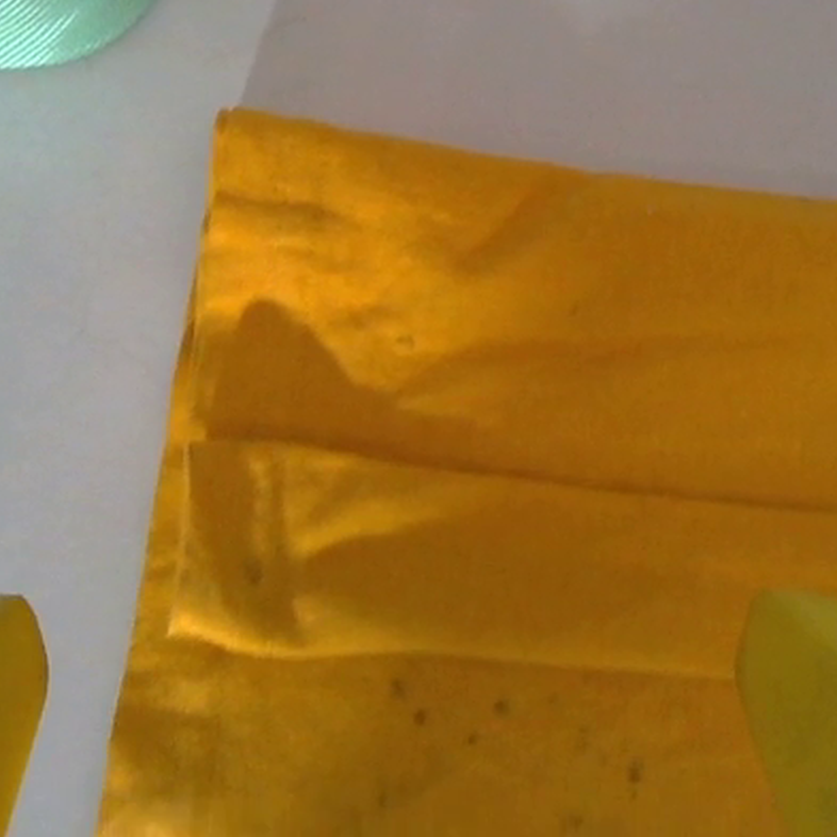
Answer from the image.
What lateral offset separates the orange cloth at x=514, y=418 from the gripper's fingertips? Report lengths in centimeters. Positive means right. 2.7
How deep is the orange cloth at x=514, y=418 relative to the fingertips, in the gripper's pointing direction? Report lengths in centimeters. 8.1
